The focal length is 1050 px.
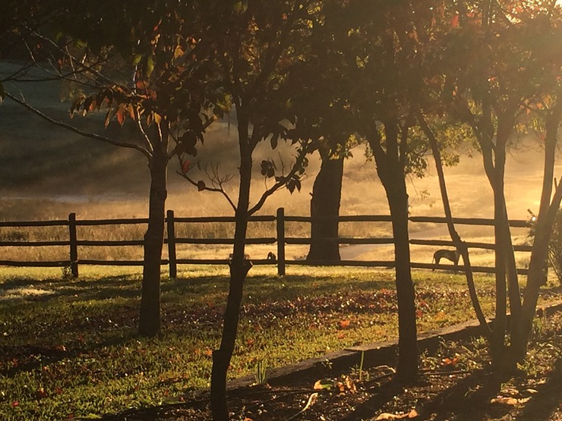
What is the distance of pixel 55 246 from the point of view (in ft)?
140

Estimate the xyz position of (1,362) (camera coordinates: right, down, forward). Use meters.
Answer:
(-3.06, 1.67, 11.69)

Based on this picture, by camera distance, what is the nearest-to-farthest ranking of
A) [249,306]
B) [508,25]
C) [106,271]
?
1. [508,25]
2. [249,306]
3. [106,271]

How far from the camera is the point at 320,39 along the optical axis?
699 cm

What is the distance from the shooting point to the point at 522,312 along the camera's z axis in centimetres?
1056

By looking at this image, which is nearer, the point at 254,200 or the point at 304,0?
the point at 304,0

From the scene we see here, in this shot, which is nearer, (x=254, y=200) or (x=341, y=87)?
(x=341, y=87)

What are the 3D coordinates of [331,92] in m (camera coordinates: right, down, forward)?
(0.34, -0.79, 7.06)

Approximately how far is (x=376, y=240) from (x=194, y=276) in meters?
4.28

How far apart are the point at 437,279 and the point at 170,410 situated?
605 inches

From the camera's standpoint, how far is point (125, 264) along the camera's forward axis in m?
25.9

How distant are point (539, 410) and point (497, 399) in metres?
0.44

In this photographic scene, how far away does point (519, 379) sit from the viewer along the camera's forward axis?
9.72 m

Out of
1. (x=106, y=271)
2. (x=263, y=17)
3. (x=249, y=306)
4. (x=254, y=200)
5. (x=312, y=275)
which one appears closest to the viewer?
(x=263, y=17)

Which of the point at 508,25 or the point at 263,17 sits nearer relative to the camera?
the point at 263,17

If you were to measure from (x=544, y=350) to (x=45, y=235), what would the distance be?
130 feet

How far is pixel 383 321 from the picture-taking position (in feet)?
48.2

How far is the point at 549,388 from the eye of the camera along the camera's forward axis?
9.35 meters

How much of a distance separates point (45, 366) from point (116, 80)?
13417 millimetres

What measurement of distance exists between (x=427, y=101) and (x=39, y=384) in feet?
15.5

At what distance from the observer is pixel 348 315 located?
1542 cm

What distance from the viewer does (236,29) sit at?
690 centimetres

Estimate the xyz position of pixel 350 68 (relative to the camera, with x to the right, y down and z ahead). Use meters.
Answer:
(0.48, -0.97, 7.19)
